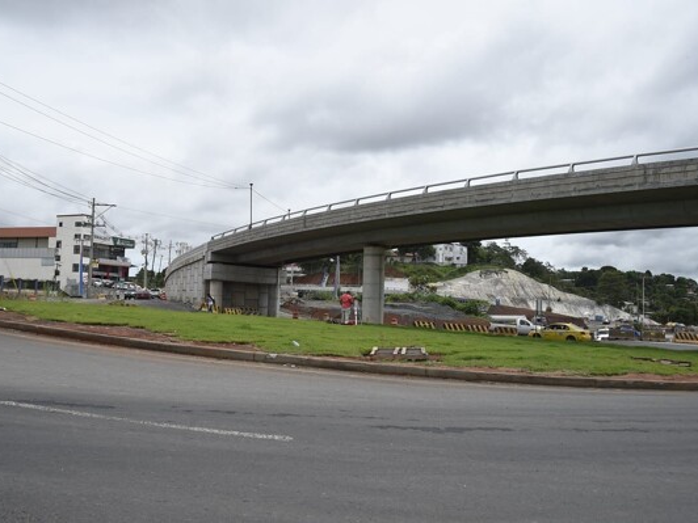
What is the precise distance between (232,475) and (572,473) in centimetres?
317

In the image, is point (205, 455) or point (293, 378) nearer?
point (205, 455)

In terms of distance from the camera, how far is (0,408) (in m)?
7.14

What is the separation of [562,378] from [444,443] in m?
7.38

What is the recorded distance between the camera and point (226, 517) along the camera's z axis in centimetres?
419

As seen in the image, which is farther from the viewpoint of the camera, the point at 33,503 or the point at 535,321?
the point at 535,321

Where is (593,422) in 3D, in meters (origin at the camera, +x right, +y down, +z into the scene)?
(3.42, 2.26, 8.19)

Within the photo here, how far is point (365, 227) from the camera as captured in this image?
123 feet

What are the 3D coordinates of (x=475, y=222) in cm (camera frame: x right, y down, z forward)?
(703, -218, 3258)

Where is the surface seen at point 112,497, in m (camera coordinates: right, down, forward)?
(-1.79, 1.79, 4.47)

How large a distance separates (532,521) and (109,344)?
13487 millimetres

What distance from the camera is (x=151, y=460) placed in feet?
17.7

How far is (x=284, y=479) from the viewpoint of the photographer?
16.5ft

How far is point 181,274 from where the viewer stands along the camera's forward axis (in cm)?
6797

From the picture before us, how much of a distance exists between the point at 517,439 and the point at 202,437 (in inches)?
142

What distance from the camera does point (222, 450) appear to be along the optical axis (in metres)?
5.84

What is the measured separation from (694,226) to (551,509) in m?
27.5

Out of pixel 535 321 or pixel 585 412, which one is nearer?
pixel 585 412

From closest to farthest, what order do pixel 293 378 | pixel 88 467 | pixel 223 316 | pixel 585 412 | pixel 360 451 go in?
1. pixel 88 467
2. pixel 360 451
3. pixel 585 412
4. pixel 293 378
5. pixel 223 316

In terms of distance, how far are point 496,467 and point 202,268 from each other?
52718 millimetres

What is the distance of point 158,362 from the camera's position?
12538 mm

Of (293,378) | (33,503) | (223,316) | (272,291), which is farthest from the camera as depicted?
(272,291)

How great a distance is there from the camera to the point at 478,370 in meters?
13.3
